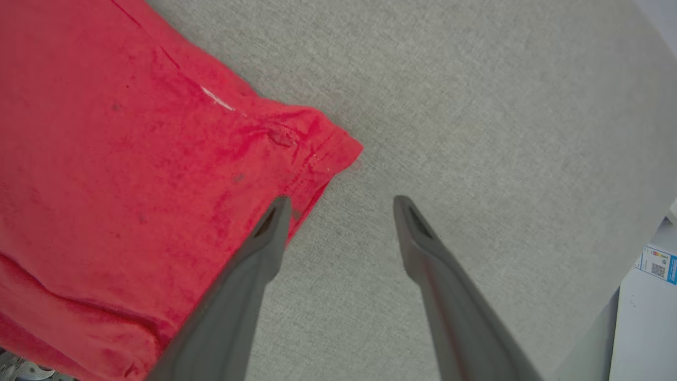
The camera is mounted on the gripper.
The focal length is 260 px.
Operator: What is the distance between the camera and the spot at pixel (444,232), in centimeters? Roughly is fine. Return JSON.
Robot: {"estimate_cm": 18}
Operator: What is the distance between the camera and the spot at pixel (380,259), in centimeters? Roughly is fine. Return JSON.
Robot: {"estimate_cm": 17}
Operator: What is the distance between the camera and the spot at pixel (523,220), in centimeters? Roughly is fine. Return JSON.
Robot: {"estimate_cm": 18}
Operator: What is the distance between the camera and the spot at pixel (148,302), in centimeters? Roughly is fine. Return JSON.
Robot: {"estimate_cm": 15}
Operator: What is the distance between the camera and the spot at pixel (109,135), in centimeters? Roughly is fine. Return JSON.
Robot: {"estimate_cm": 14}
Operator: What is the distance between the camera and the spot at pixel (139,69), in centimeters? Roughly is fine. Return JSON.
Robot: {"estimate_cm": 13}
